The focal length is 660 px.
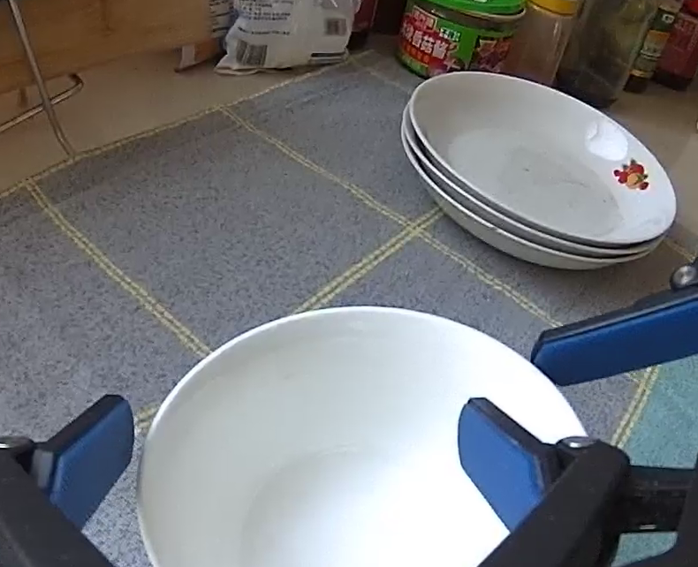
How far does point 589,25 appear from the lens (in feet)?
1.749

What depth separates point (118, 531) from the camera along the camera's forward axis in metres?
0.213

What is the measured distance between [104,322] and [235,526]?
15.8 centimetres

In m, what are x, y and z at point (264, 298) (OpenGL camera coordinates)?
(-0.040, -0.007, -0.313)

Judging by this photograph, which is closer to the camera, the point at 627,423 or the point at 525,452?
the point at 525,452

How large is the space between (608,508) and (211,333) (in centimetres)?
22.4

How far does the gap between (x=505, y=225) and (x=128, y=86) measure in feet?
0.900

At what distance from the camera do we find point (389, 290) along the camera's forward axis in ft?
1.094

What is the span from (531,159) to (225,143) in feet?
0.656

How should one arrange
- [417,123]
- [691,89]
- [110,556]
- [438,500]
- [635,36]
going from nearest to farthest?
[438,500]
[110,556]
[417,123]
[635,36]
[691,89]

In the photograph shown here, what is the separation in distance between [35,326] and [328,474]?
167mm

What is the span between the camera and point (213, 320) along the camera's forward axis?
29.6 cm

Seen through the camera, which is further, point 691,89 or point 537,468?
point 691,89

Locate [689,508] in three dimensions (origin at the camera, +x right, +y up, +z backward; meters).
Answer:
(0.049, -0.032, -0.081)

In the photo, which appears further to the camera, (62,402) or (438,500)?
(62,402)

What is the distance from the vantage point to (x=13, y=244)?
29.9cm

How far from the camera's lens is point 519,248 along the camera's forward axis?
0.345 metres

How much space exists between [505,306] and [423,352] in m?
0.176

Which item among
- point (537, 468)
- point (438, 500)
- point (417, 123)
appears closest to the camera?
point (537, 468)

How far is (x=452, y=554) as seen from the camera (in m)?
0.162

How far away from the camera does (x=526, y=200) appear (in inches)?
15.37

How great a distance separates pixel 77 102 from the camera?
402mm

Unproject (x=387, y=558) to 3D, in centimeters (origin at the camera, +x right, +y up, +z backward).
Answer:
(1.1, -7.1, -16.0)
